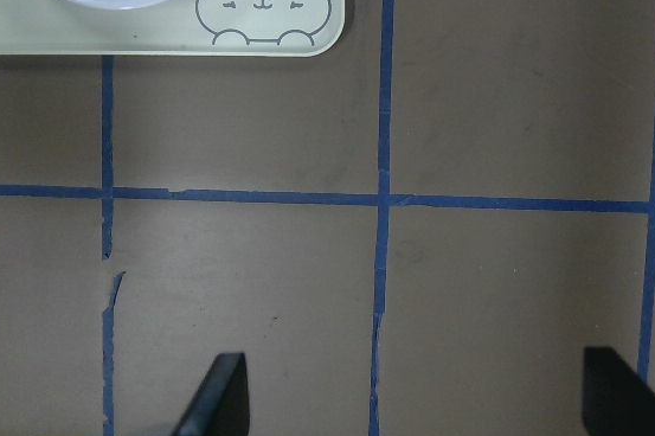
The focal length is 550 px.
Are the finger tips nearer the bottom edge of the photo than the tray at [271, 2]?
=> Yes.
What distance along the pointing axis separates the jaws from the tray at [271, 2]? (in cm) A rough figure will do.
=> That'd be 33 cm.
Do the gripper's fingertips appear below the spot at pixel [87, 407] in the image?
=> No.
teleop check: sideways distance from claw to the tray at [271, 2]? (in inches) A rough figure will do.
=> Approximately 4 in to the left.
